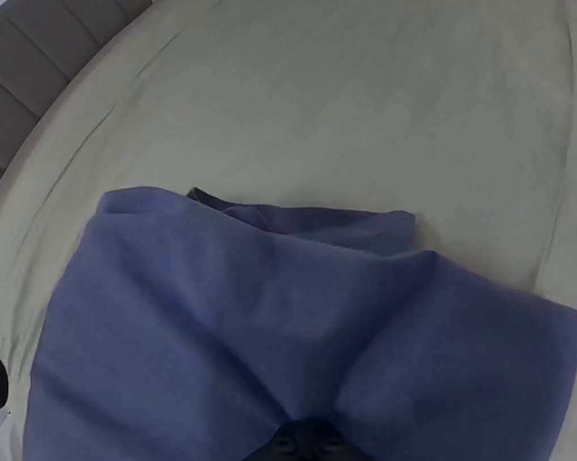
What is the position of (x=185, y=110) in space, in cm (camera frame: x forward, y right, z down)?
(27.2, -9.1, -11.0)

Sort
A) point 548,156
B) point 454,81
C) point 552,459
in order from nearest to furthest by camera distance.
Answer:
point 552,459
point 548,156
point 454,81

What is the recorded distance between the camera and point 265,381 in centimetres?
11.4

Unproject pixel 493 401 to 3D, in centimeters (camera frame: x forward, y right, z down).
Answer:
(8.6, 7.2, 5.7)

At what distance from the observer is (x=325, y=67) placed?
0.227m

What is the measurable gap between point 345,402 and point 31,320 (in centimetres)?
28.6

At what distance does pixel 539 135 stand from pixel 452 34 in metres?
0.122

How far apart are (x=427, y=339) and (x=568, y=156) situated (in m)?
0.126

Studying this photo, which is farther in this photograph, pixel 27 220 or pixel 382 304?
pixel 27 220

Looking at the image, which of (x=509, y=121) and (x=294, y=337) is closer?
(x=294, y=337)

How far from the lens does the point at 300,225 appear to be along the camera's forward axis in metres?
0.155

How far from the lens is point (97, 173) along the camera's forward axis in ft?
0.954

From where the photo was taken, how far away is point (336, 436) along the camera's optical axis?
80mm

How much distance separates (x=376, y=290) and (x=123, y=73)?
0.532m

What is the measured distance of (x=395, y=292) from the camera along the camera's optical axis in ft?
0.368

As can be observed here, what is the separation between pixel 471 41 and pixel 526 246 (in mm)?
173

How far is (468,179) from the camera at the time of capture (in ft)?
0.456

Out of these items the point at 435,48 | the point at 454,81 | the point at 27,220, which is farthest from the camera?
the point at 27,220

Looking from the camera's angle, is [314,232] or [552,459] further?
[314,232]

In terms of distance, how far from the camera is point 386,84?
19.4cm

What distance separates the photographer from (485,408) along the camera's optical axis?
86 mm

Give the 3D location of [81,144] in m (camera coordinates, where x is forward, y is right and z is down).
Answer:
(0.361, -0.266, -0.123)

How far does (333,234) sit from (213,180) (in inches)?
3.79
